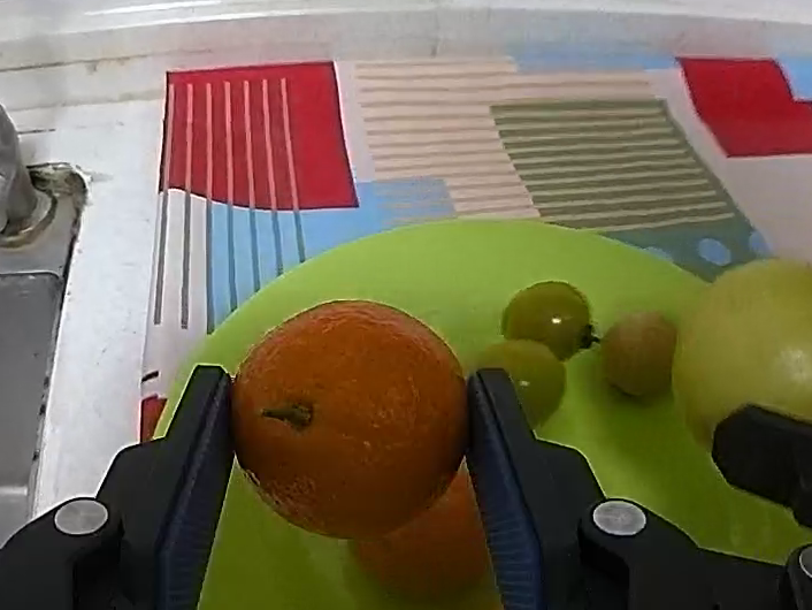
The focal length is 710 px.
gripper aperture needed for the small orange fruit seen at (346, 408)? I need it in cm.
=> Something like 3.7 cm.
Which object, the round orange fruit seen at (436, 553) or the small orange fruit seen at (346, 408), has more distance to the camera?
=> The round orange fruit is the more distant one.
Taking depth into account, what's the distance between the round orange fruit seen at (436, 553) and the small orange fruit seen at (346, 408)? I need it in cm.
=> Just about 8.0 cm.
